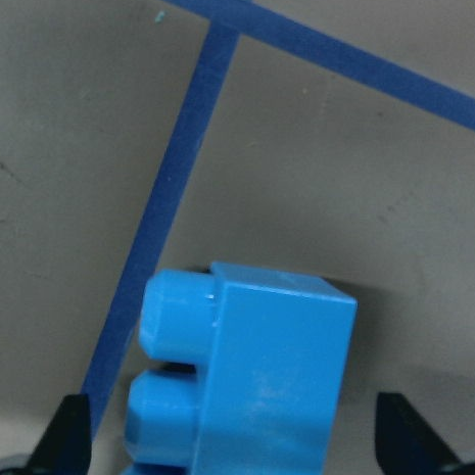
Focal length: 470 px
1. Estimate the straight-line distance from the gripper tips to the blue brick located at (263, 334). Report lengths in cm. A rough figure will do.
4
